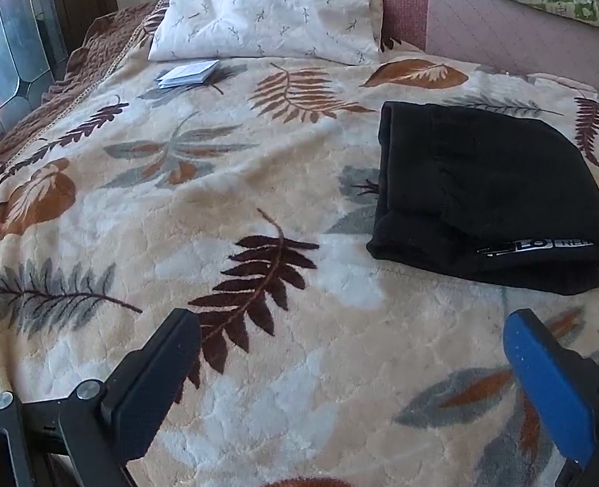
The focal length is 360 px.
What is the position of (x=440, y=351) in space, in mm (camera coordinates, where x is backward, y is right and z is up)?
(-202, 84, -69)

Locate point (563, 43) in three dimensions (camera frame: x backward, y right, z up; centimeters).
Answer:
(-42.2, 44.8, 34.1)

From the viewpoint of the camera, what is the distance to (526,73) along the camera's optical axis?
19.14 inches

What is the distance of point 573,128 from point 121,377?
1.724ft

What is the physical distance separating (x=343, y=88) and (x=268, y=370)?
36.9cm

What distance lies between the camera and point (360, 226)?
276 millimetres

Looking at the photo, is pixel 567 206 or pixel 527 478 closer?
pixel 527 478

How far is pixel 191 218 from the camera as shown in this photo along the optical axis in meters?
0.273

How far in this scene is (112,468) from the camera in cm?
5.2

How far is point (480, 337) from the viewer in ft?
0.670

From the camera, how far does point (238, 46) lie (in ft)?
1.604

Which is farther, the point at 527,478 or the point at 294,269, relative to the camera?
the point at 294,269

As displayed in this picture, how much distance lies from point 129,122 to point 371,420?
0.431m

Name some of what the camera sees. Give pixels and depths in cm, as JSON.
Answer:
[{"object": "leaf-patterned blanket", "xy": [238, 223], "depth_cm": 28.4}]

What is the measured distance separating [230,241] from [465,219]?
0.168 metres

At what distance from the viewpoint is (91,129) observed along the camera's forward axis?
42.2 cm

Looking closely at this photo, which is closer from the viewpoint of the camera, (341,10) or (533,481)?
(533,481)

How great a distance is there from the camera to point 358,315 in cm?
22.2
